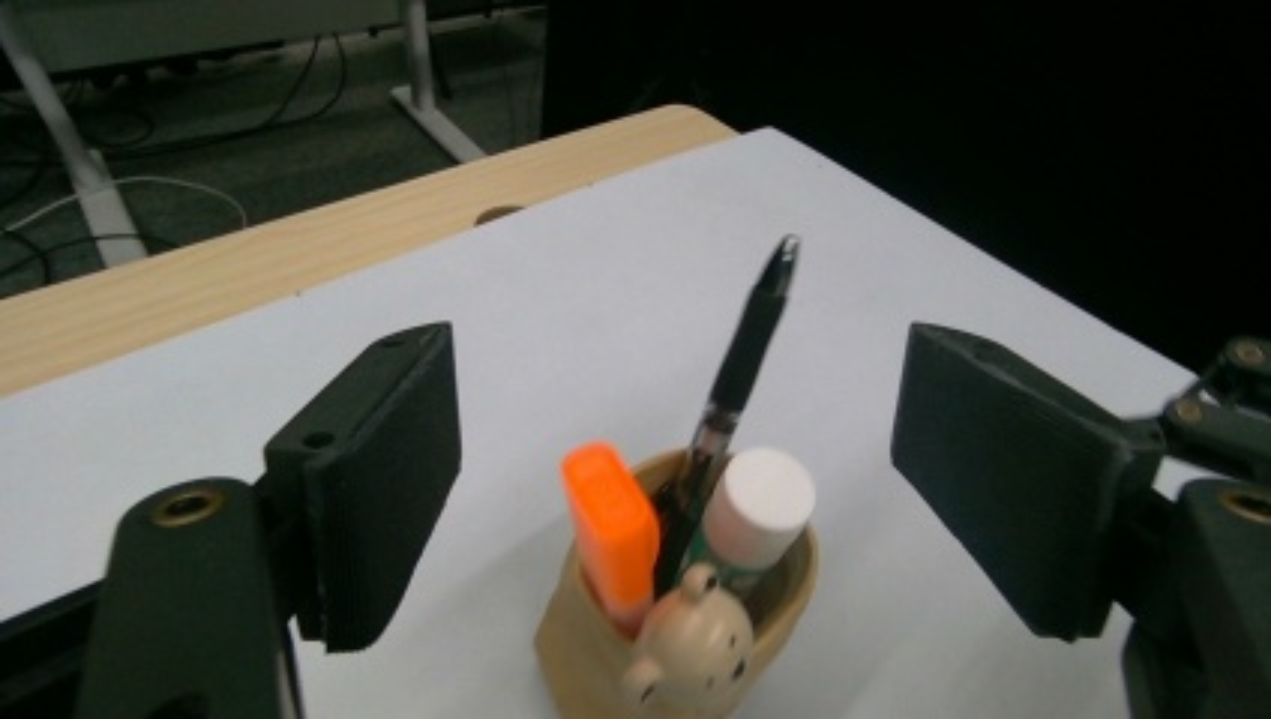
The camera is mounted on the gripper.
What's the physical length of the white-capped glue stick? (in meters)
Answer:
0.037
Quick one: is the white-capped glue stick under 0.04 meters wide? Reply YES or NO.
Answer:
YES
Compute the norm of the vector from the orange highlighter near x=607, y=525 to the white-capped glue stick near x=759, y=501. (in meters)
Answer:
0.047
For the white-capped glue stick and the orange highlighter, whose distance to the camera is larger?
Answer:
white-capped glue stick
